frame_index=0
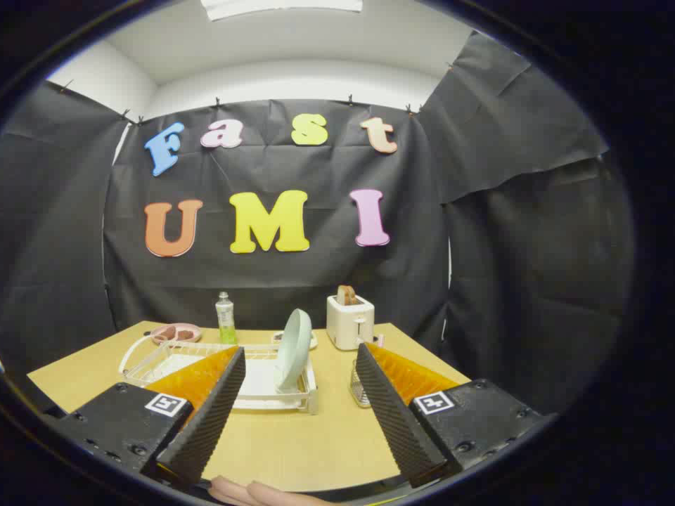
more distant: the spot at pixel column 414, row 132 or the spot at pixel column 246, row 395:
the spot at pixel column 414, row 132
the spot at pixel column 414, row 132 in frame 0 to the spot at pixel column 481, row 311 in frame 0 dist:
45.1 inches
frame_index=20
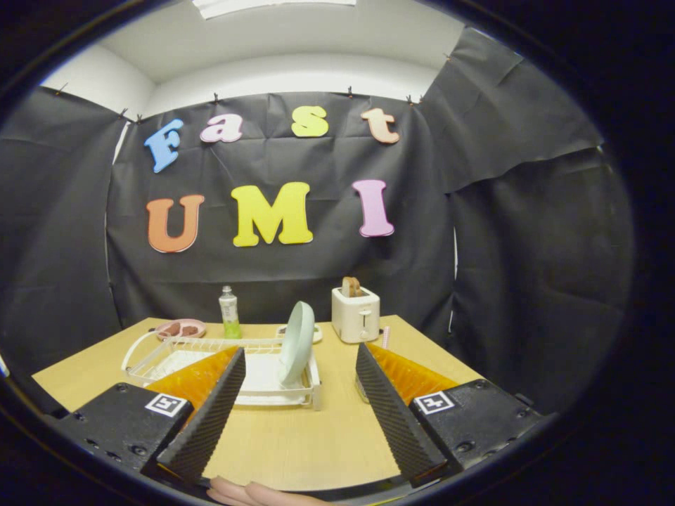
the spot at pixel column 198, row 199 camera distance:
33.4 inches
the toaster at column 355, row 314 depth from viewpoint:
26.2 inches
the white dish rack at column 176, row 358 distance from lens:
17.5 inches
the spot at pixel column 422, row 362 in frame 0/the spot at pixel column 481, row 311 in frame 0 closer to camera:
the spot at pixel column 422, row 362 in frame 0
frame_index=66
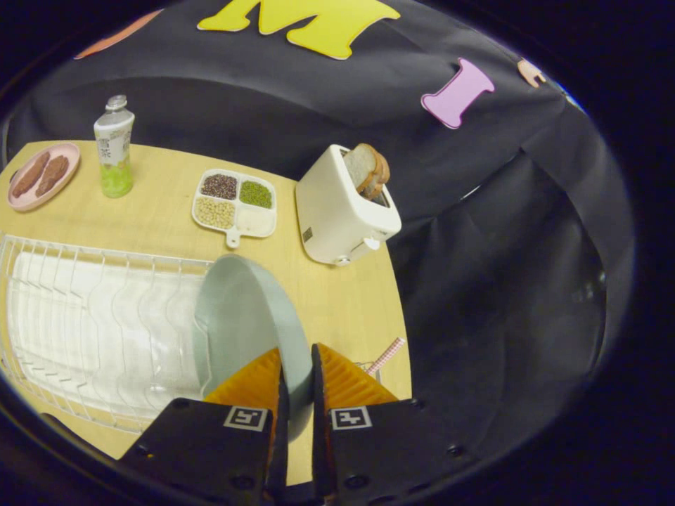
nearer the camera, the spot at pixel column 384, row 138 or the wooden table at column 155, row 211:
the wooden table at column 155, row 211
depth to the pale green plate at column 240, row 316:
7.7 inches
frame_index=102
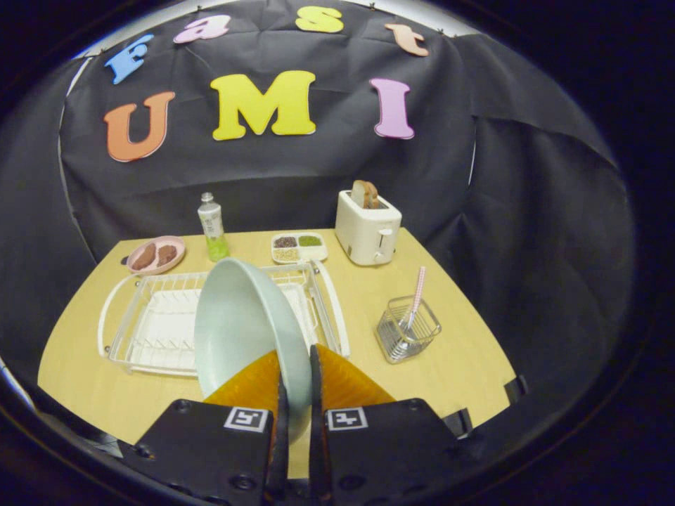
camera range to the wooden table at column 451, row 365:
14.2 inches
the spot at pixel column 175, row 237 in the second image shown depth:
32.4 inches
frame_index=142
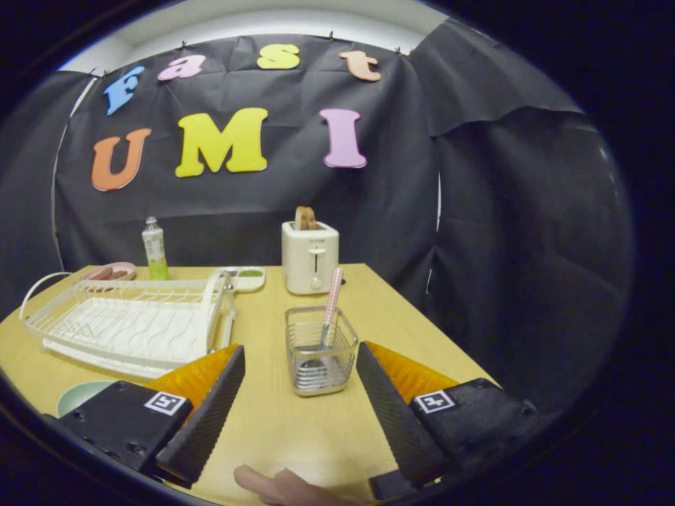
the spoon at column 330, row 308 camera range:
11.1 inches
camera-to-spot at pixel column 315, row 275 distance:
20.4 inches
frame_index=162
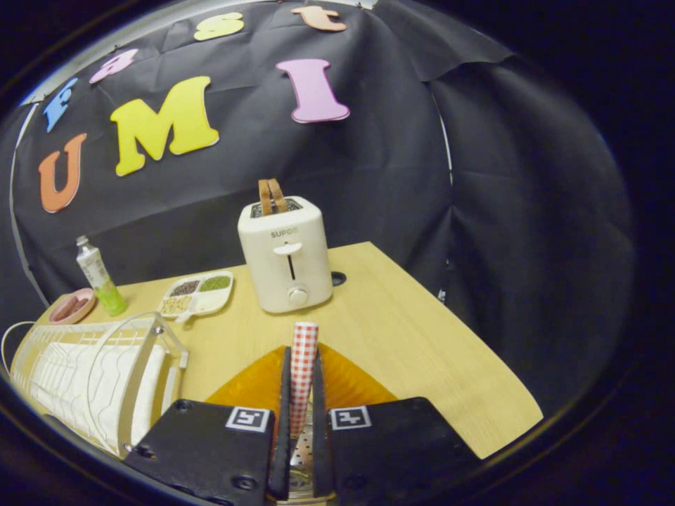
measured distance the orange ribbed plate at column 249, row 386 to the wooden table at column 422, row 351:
9.4 inches
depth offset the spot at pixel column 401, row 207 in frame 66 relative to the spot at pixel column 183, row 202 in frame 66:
18.4 inches
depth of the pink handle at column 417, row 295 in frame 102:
14.9 inches
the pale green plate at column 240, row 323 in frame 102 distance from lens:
8.0 inches
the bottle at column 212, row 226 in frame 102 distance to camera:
20.5 inches
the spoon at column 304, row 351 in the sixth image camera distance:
4.4 inches
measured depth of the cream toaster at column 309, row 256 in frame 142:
19.9 inches
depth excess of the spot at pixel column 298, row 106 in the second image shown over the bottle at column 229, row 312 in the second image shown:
11.1 inches
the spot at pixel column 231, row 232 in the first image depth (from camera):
35.3 inches
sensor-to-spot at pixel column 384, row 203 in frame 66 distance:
16.0 inches
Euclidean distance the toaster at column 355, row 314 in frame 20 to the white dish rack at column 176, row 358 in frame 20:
21.9 inches
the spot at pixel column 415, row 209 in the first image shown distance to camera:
42.4 inches
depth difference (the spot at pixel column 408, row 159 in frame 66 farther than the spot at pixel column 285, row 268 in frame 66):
7.4 inches
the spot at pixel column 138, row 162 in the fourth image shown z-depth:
19.7 inches
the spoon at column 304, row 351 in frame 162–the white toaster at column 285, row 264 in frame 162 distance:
8.3 inches
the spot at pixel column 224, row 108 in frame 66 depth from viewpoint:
13.8 inches
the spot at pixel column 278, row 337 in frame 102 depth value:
4.3 inches
